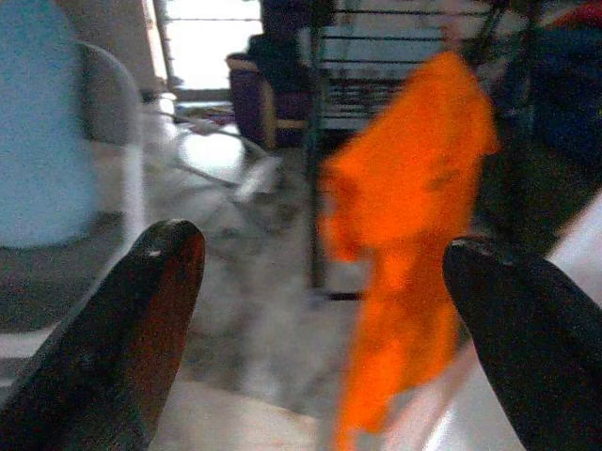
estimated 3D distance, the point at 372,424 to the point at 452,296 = 60 cm.
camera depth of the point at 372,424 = 61 cm.
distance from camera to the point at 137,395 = 6 cm.
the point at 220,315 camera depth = 107 cm.
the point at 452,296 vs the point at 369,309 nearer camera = The point at 452,296.
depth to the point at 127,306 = 6 cm.
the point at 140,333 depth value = 6 cm.
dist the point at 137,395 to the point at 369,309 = 49 cm.
